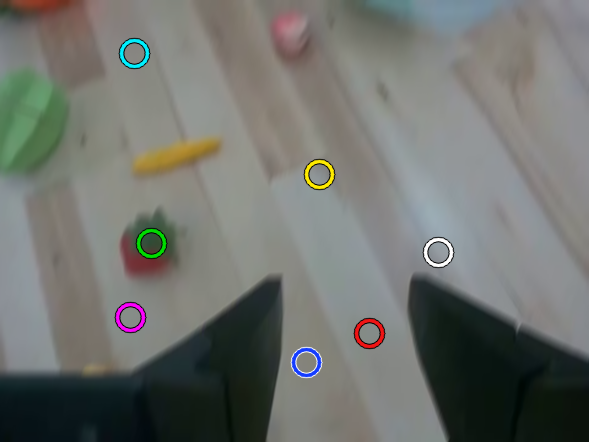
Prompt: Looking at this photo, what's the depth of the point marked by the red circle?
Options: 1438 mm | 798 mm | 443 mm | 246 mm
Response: 246 mm

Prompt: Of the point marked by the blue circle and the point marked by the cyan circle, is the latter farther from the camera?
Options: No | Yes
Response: Yes

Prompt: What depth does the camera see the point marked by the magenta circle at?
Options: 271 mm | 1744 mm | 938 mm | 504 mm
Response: 271 mm

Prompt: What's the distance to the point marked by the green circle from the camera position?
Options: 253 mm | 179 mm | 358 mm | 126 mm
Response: 253 mm

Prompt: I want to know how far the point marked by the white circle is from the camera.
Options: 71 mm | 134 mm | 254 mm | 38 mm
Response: 254 mm

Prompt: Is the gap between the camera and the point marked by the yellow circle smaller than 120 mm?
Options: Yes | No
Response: No

